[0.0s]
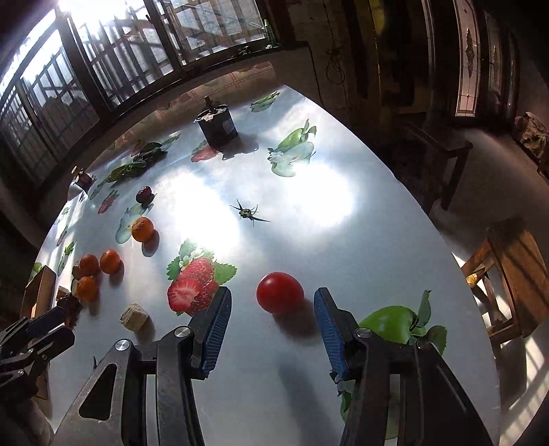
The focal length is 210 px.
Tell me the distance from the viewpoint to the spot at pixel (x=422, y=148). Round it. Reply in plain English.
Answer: In this image, the depth of the spot at pixel (x=422, y=148) is roughly 76 cm.
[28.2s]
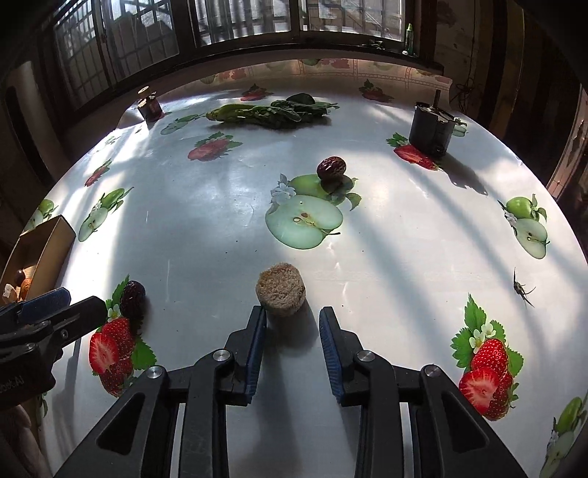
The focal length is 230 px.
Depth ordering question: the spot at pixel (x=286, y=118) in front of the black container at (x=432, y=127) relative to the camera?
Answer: No
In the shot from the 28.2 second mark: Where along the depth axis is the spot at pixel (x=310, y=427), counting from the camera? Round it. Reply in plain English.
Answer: The depth at the spot at pixel (x=310, y=427) is 9 cm.
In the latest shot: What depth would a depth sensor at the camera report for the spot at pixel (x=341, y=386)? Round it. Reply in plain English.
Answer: The distance from the camera to the spot at pixel (x=341, y=386) is 7 cm.
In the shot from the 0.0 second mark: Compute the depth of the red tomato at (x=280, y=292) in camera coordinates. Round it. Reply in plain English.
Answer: The range from the camera to the red tomato at (x=280, y=292) is 13 cm.
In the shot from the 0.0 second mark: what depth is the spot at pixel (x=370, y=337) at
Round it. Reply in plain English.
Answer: The distance between the lens and the spot at pixel (x=370, y=337) is 7 cm.
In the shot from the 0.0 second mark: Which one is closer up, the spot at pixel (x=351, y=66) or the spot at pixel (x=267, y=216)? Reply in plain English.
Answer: From the camera's viewpoint, the closer of the spot at pixel (x=351, y=66) and the spot at pixel (x=267, y=216) is the spot at pixel (x=267, y=216).
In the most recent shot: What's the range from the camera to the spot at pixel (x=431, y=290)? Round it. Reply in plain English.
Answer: Relative to the camera, the spot at pixel (x=431, y=290) sits at a depth of 13 cm.
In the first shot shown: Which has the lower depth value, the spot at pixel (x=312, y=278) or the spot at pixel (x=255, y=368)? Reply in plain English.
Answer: In the depth comparison of the spot at pixel (x=312, y=278) and the spot at pixel (x=255, y=368), the closer one is the spot at pixel (x=255, y=368).
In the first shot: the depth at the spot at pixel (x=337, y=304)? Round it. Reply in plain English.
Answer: The spot at pixel (x=337, y=304) sits 14 cm from the camera.
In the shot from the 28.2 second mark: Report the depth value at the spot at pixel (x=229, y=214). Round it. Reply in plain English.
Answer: The spot at pixel (x=229, y=214) has a depth from the camera of 18 cm.
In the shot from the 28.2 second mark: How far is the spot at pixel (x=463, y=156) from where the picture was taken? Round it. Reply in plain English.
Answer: The spot at pixel (x=463, y=156) sits 24 cm from the camera.
